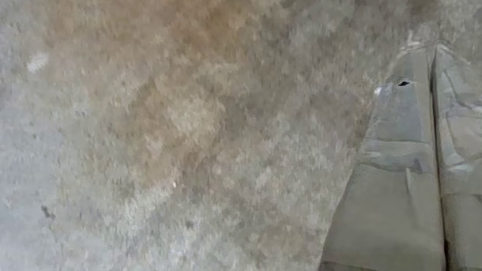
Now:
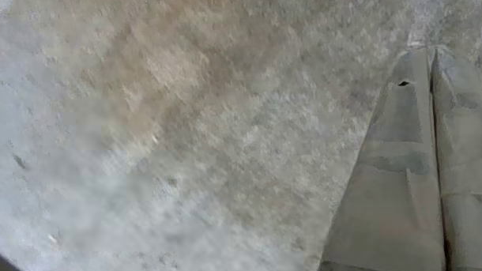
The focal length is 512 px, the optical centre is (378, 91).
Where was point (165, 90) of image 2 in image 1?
[184, 137]
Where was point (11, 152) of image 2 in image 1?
[38, 202]
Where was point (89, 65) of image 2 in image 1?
[115, 117]
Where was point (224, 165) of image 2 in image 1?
[239, 206]
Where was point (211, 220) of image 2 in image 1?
[226, 262]
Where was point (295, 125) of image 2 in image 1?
[304, 165]
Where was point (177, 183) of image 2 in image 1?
[194, 226]
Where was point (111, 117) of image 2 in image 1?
[134, 164]
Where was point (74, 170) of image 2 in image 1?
[97, 217]
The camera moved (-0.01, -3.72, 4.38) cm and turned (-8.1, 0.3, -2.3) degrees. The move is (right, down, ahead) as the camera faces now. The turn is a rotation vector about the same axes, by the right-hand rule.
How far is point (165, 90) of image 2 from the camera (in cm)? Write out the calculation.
Match in image 1: (184, 137)
Lens distortion: small
Corrected for the turn = (184, 137) rotated by (8.1, -0.3, 2.3) degrees = (181, 57)
Parallax in y = 57 - 90 = -33 px
Pixels from centre = 57 - 91 = -34 px
Depth = (focal length × move down - pixels from centre × move ahead) / parallax = (512 × (-3.72) - (-34) × 4.38) / (-33) = (-1904.64 - (-148.92)) / (-33) = -1755.72 / (-33) = 53.2 cm
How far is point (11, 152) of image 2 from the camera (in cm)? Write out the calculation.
Match in image 1: (38, 202)
Lens distortion: small
Corrected for the turn = (38, 202) rotated by (8.1, -0.3, 2.3) degrees = (38, 115)
Parallax in y = 115 - 152 = -37 px
Pixels from centre = 115 - 91 = 24 px
Depth = (focal length × move down - pixels from centre × move ahead) / parallax = (512 × (-3.72) - 24 × 4.38) / (-37) = (-1904.64 - 105.12) / (-37) = -2009.76 / (-37) = 54.3 cm
